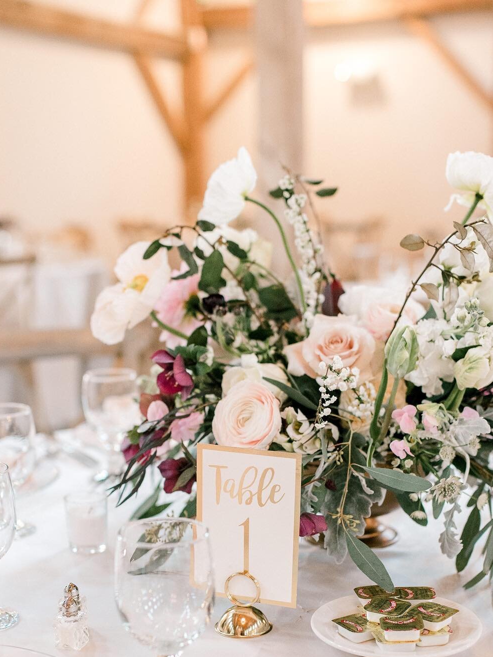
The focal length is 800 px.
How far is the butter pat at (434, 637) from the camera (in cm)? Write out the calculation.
Edges: (416, 642), (449, 638)
True size: about 3.3 cm
Apparent size = sqrt((449 - 416)^2 + (642 - 638)^2) = 33 px
Distance from the camera = focal length * true size / apparent size = 800 * 3.3 / 33 = 80.0 cm
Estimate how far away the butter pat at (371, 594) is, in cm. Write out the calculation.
Edges: (360, 603), (394, 592)
True size: about 3.8 cm
Apparent size = sqrt((394 - 360)^2 + (603 - 592)^2) = 36 px
Distance from the camera = focal length * true size / apparent size = 800 * 3.8 / 36 = 84.4 cm
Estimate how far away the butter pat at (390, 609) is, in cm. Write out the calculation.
Edges: (365, 616), (409, 601)
True size: about 4.8 cm
Apparent size = sqrt((409 - 365)^2 + (616 - 601)^2) = 46 px
Distance from the camera = focal length * true size / apparent size = 800 * 4.8 / 46 = 83.5 cm
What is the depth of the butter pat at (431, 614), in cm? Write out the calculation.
Edges: (409, 610), (451, 621)
True size: about 4.4 cm
Apparent size = sqrt((451 - 409)^2 + (621 - 610)^2) = 43 px
Distance from the camera = focal length * true size / apparent size = 800 * 4.4 / 43 = 81.9 cm
